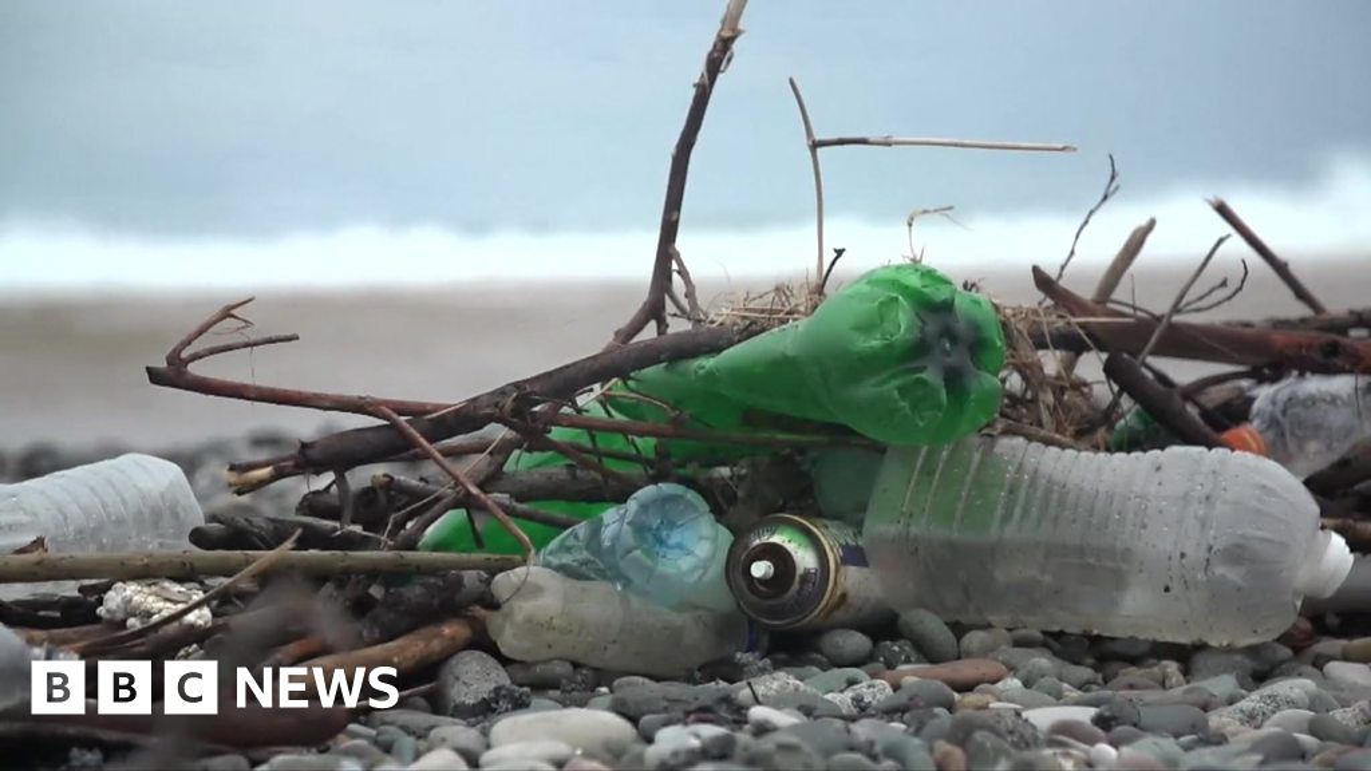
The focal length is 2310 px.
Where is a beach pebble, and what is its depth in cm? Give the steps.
Pixel: (568, 730)
Endpoints: (492, 727), (636, 734)
Size in pixels = √((636 − 492)² + (734 − 727)²) = 144 px
Actual size ≈ 5.9 cm
Distance = focal length × actual size ÷ size in pixels = 2310 × 5.9 ÷ 144 = 94.6 cm
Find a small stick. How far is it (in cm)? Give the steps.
Pixel: (947, 145)
Endpoints: (814, 142), (1075, 147)
Size in pixels = √((1075 − 814)² + (147 − 142)²) = 261 px
Actual size ≈ 14.2 cm
Distance = focal length × actual size ÷ size in pixels = 2310 × 14.2 ÷ 261 = 125.7 cm
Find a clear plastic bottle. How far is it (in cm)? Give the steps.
Pixel: (1101, 541)
Endpoints: (866, 525), (1348, 557)
Size in pixels = √((1348 − 866)² + (557 − 525)²) = 483 px
Actual size ≈ 24.8 cm
Distance = focal length × actual size ÷ size in pixels = 2310 × 24.8 ÷ 483 = 118.6 cm
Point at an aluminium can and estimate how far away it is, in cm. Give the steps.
Pixel: (805, 574)
Endpoints: (729, 554), (893, 611)
Size in pixels = √((893 − 729)² + (611 − 554)²) = 174 px
Actual size ≈ 8.6 cm
Distance = focal length × actual size ÷ size in pixels = 2310 × 8.6 ÷ 174 = 114.2 cm
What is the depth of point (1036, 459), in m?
1.208
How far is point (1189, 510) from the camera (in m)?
1.171
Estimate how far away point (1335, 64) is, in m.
1.732
